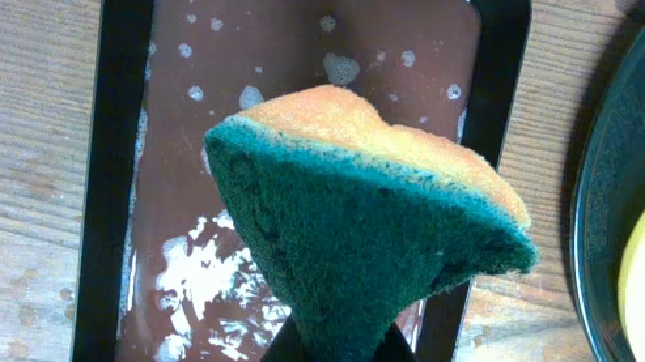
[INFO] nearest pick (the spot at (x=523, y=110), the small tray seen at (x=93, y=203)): the small tray seen at (x=93, y=203)
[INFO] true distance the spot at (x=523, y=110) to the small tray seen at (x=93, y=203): 0.230 m
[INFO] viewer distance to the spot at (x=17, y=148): 0.225 m
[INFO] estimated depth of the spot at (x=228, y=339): 0.248 m
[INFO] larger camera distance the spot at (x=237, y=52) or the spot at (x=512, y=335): the spot at (x=512, y=335)
